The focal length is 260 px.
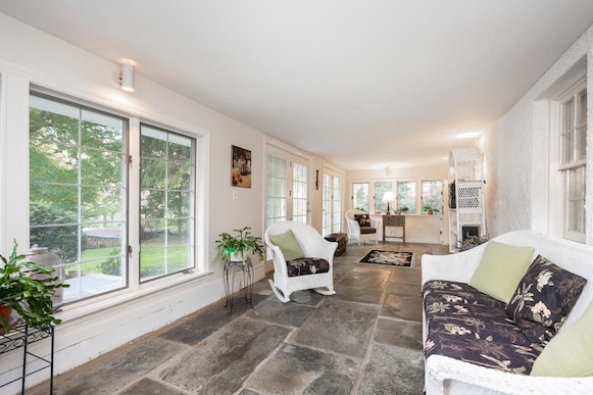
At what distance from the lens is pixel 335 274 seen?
410 cm

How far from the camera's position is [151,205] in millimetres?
2534

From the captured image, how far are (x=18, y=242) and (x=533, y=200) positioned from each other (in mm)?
3930

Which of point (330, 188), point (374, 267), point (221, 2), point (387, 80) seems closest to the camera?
point (221, 2)

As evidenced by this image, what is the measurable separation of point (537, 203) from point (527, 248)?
0.88 meters

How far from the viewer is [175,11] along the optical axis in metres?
1.54

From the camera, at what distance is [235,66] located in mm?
2136

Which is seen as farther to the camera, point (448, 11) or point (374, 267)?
point (374, 267)

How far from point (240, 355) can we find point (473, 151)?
390 centimetres

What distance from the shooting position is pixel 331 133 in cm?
401

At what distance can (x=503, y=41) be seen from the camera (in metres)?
1.73

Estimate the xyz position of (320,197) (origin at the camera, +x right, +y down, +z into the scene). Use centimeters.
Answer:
(59, 1, 610)

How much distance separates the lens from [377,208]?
7.88 m

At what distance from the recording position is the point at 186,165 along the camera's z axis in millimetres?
2901

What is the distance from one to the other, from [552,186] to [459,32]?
5.53 feet

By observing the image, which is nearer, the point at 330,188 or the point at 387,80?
the point at 387,80

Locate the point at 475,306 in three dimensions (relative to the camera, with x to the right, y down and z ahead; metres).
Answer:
(1.15, 0.70, 1.61)

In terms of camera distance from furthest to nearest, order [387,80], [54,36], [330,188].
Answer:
[330,188]
[387,80]
[54,36]

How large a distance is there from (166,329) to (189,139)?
192cm

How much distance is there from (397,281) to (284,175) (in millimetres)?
2513

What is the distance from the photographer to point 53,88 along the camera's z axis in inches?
70.9

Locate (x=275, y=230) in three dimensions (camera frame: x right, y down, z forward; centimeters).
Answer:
(-27, 44, 346)
